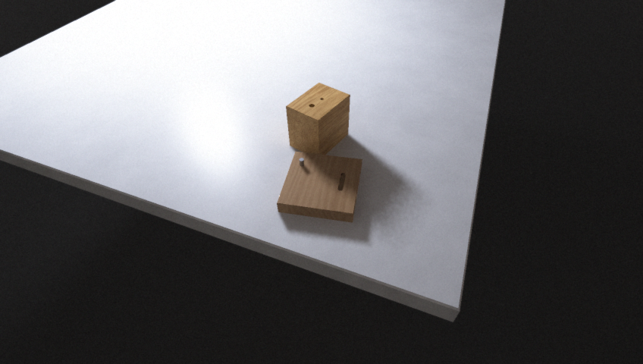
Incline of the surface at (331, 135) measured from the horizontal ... 90 deg
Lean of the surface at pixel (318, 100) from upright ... 89 deg
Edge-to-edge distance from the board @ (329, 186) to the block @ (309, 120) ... 0.5cm
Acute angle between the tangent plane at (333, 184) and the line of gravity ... 90 deg
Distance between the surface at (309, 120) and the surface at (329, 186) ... 9.1cm
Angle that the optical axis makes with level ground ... 47 deg
